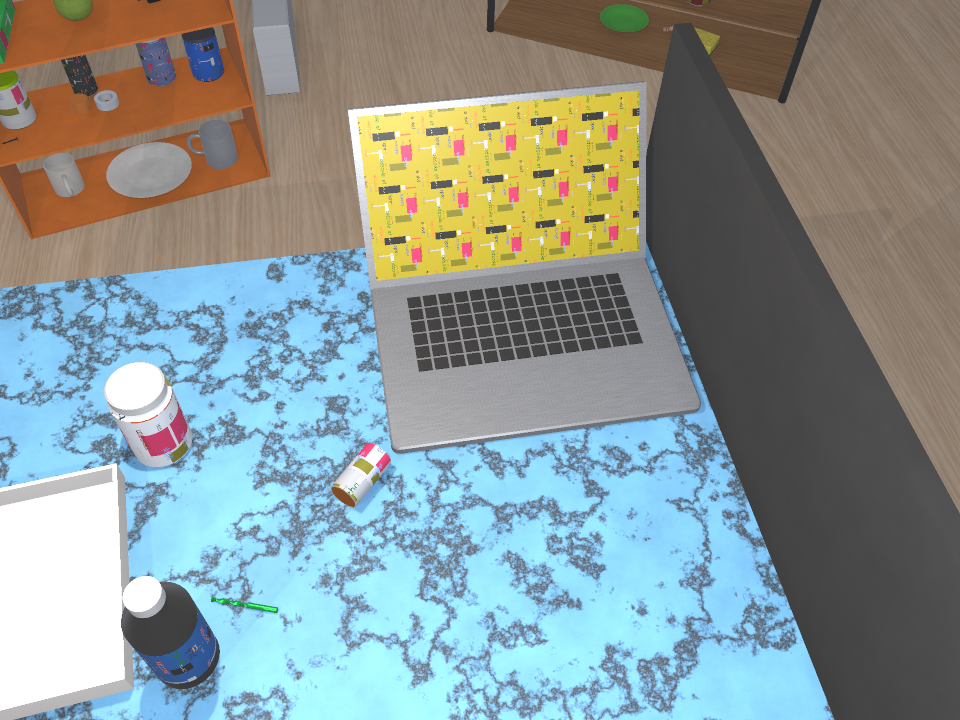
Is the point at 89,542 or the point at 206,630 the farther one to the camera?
the point at 89,542

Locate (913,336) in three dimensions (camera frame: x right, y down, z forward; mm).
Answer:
(945, -51, 1957)

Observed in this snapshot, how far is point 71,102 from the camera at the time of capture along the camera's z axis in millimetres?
1997

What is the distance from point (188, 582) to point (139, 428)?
15.8cm

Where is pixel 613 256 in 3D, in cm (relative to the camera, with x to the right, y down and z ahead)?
(16.7, -13.0, 112.3)

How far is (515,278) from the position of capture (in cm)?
110.4

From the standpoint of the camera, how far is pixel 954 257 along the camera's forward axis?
2.103 m

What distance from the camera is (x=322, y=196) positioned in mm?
2187

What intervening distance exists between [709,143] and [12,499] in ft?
2.620

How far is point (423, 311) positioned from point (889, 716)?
63.1 centimetres

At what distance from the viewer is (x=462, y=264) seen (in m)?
1.095

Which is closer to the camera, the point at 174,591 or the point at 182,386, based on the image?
the point at 174,591

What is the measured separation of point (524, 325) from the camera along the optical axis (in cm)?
106.0

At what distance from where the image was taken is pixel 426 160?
104.0 cm

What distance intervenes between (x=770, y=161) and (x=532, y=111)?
1.449 m

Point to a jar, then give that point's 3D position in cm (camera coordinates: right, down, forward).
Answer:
[148,414], at (-32.4, 5.3, 87.6)

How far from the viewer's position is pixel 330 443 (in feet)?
3.187

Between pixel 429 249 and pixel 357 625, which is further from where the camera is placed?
pixel 429 249
